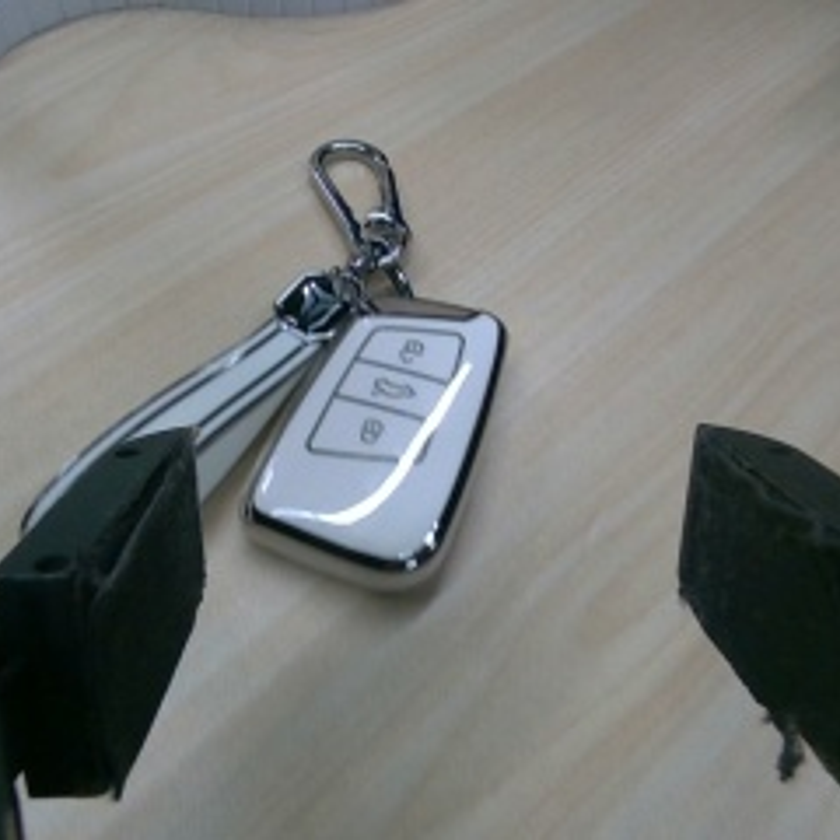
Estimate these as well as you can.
### Which direction in the image, down or up, should the silver carabiner clip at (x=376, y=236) be moved toward the fob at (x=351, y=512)?
down

### Is the width of the fob smaller than 2.5 inches?
yes

